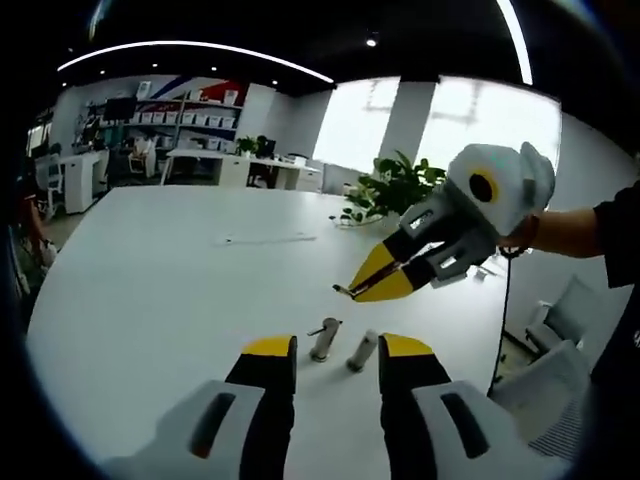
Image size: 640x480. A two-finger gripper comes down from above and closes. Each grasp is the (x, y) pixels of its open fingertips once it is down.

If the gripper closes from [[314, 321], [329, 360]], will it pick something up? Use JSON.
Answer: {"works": true}

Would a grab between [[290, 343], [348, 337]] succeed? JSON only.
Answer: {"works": true}

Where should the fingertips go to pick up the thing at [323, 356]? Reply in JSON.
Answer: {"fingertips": [[320, 323], [331, 357]]}

